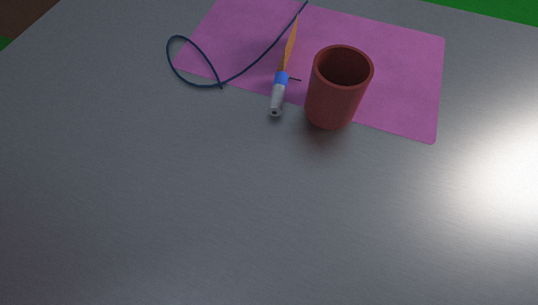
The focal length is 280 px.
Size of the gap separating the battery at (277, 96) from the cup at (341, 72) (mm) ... 30
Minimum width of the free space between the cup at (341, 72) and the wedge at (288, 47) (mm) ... 58
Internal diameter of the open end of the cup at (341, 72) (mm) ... 65
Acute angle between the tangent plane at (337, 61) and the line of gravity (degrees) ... 0
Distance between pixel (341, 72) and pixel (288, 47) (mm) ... 96
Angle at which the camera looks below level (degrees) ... 62
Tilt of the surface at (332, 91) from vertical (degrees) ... 0
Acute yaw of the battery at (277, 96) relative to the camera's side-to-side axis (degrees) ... 80
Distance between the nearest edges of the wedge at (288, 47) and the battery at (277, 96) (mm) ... 14
